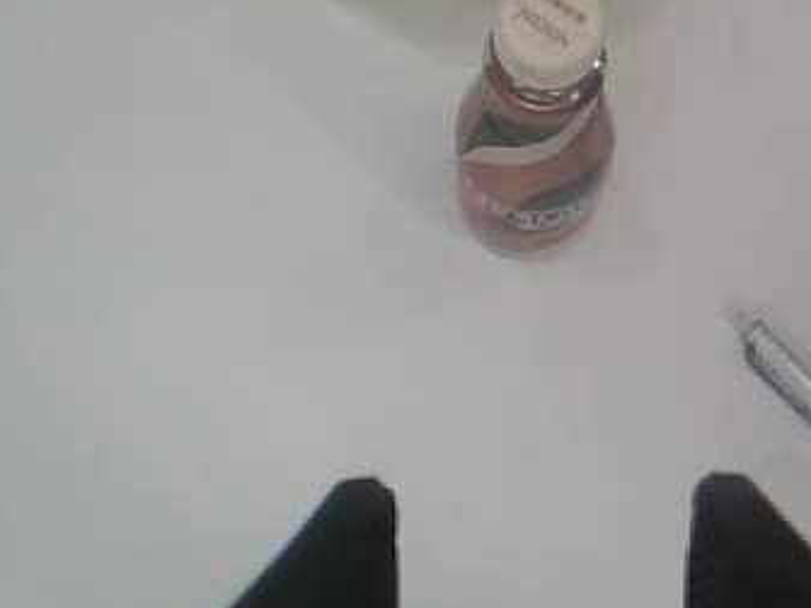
### State the lateral offset of the grey pen located at (771, 359) with respect to the gripper tips. (Unit: mm)
94 mm to the right

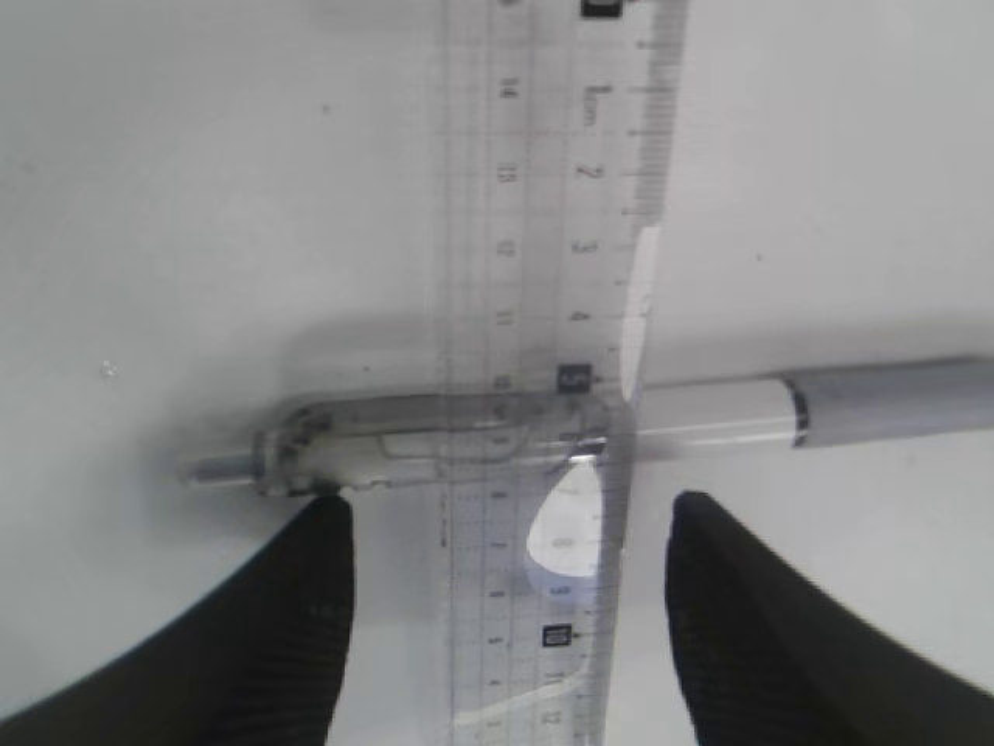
### State the lateral offset of the ruler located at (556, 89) with respect to the gripper tips. (Unit: mm)
6 mm to the right

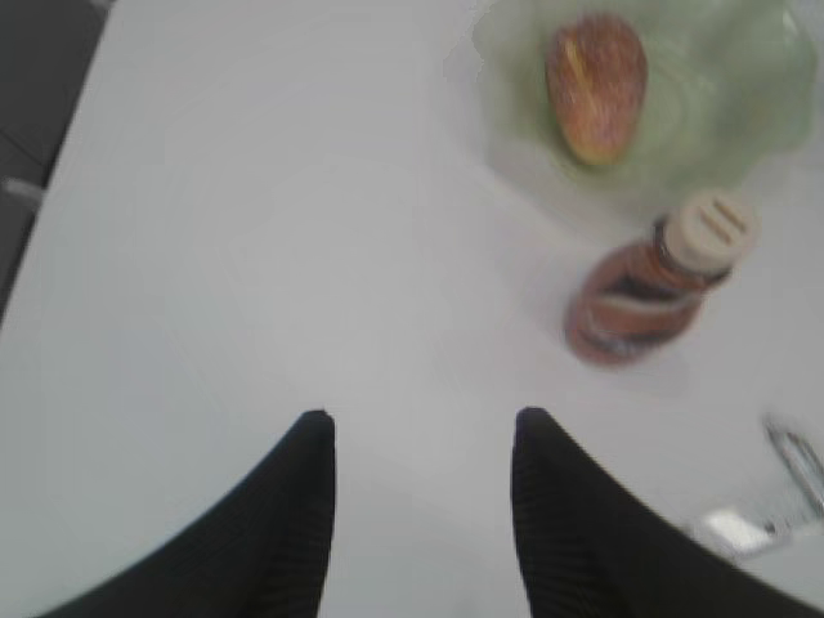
### State the lateral offset of the grey pen with respect to the gripper tips. (Unit: mm)
218 mm to the right

